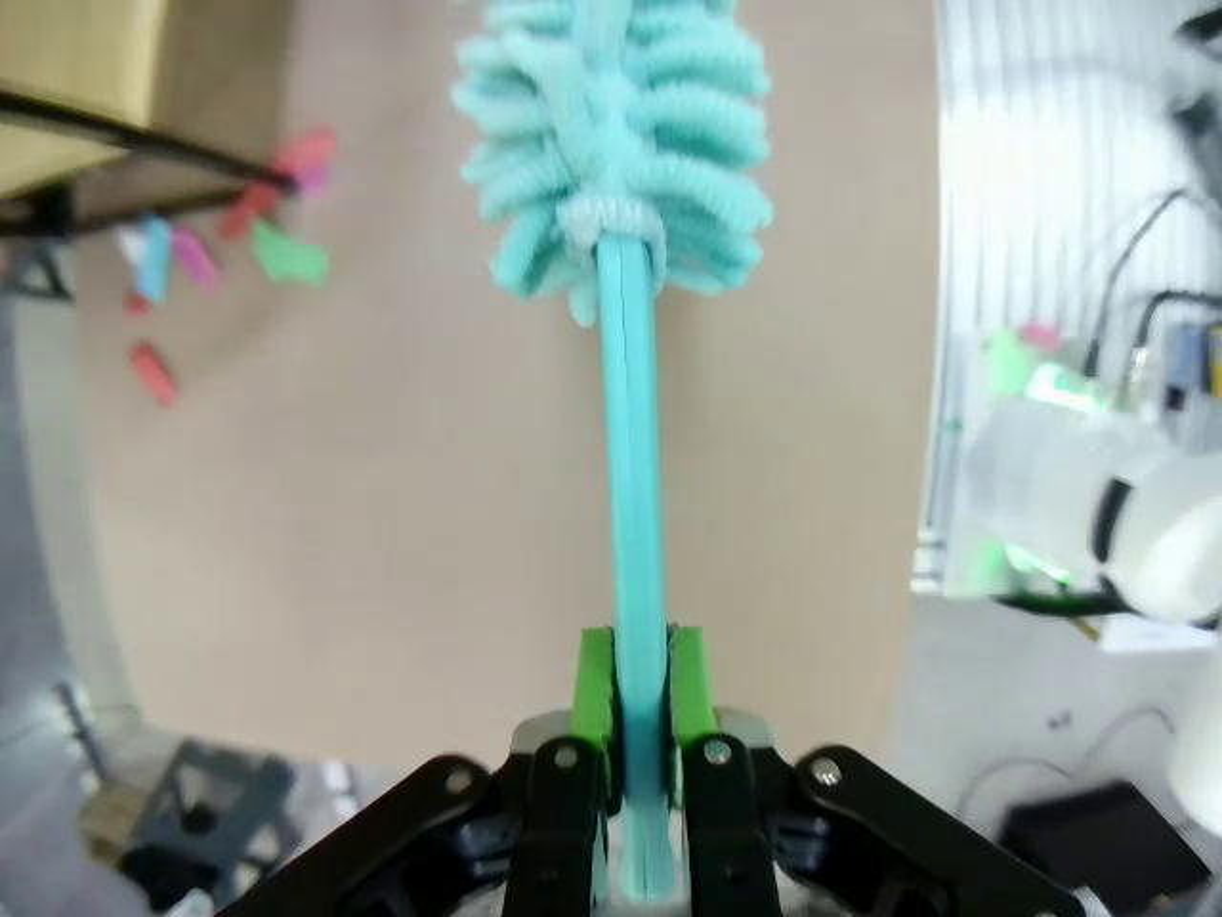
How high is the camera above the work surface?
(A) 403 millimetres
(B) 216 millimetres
A
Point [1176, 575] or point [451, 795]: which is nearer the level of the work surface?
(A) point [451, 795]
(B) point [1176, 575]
B
